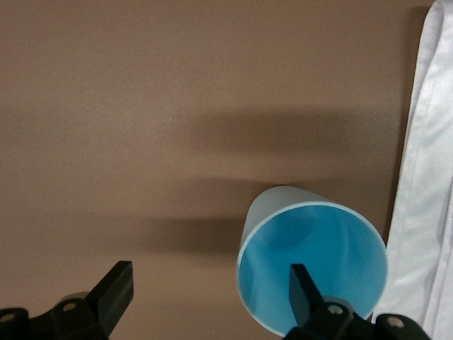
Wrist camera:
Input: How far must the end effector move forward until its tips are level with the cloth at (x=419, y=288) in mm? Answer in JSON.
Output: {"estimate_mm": 58}
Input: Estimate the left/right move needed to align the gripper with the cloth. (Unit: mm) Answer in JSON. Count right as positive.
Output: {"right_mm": 168}
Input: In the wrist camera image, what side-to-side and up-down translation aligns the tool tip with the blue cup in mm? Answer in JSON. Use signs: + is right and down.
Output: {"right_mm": 63, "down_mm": -15}
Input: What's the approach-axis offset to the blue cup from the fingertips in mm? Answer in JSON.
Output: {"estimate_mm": 57}
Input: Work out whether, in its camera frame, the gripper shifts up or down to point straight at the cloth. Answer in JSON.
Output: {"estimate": "down"}
